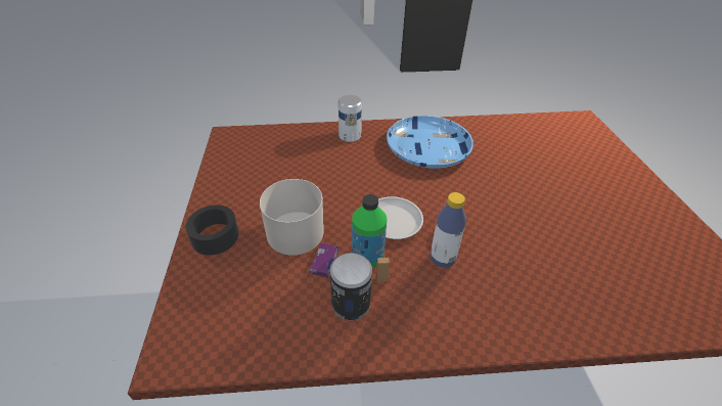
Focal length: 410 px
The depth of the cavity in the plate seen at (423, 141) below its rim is 2.8 centimetres.
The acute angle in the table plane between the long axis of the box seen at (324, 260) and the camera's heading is 14 deg.
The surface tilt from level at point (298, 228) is 89 deg.
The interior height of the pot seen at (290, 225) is 10.1 centimetres.
